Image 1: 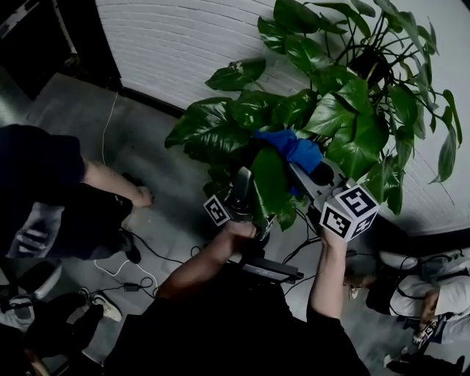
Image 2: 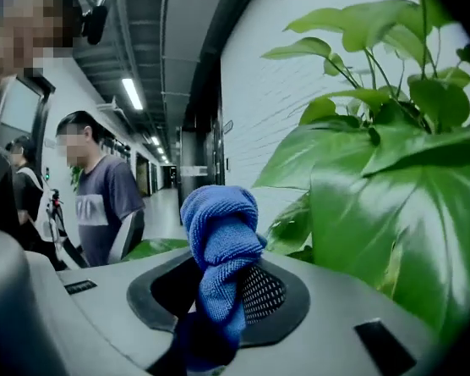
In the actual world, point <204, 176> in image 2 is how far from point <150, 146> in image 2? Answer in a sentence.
The actual distance between point <204, 176> in image 2 and point <150, 146> in image 2 is close to 10.6 feet.

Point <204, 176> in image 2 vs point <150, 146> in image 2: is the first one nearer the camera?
Yep

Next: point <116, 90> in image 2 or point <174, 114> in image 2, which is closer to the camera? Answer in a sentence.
Looking at point <116, 90> in image 2 and point <174, 114> in image 2, the camera sits closer to point <116, 90> in image 2.

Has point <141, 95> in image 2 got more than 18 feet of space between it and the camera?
Nope

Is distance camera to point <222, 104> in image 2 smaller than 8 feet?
Yep

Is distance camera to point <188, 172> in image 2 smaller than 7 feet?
Nope

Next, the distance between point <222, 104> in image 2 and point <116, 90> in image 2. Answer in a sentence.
A straight line from point <222, 104> in image 2 to point <116, 90> in image 2 would be 9.2 feet long.

